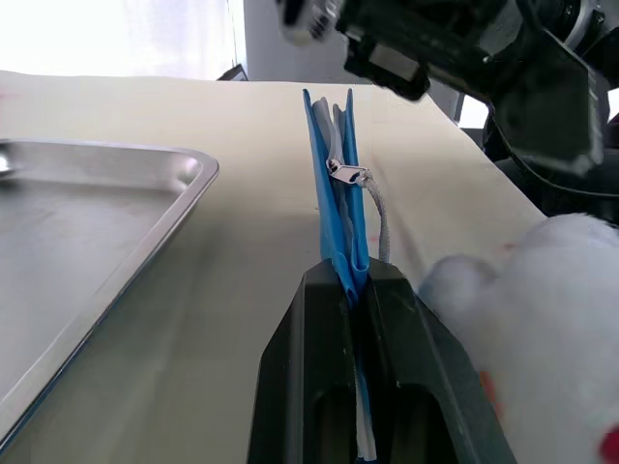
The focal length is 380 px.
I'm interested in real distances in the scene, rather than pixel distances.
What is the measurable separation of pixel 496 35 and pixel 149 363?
7.10 inches

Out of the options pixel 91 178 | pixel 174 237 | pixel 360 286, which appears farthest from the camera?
pixel 91 178

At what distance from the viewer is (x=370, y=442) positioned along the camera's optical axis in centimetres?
7.1

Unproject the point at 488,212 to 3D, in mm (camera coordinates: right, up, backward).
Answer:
(130, 14, -275)

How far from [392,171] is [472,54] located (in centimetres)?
21.1

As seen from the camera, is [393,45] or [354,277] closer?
[354,277]

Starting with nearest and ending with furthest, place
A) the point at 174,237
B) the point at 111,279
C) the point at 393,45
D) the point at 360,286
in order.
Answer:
the point at 360,286, the point at 393,45, the point at 111,279, the point at 174,237

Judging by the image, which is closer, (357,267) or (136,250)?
(357,267)

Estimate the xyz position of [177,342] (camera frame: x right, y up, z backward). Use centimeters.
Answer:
(-5.9, -5.0, -16.9)

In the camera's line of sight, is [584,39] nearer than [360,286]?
No

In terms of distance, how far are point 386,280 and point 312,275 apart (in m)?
0.015

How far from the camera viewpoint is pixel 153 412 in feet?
0.464

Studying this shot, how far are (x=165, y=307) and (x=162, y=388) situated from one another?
0.151ft

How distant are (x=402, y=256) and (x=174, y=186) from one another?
0.180 metres

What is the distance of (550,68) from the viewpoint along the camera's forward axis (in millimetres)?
125

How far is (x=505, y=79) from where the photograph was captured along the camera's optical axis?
0.442 ft

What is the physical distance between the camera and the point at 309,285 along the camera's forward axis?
75mm

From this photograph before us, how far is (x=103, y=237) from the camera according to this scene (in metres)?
0.244

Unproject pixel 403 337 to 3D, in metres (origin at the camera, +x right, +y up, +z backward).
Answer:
(0.016, -0.018, -0.063)

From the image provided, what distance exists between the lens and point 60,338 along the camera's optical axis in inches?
5.11

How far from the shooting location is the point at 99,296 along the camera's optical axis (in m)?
0.153

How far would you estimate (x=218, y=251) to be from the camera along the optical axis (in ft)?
0.744

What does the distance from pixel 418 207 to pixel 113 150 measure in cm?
23.7
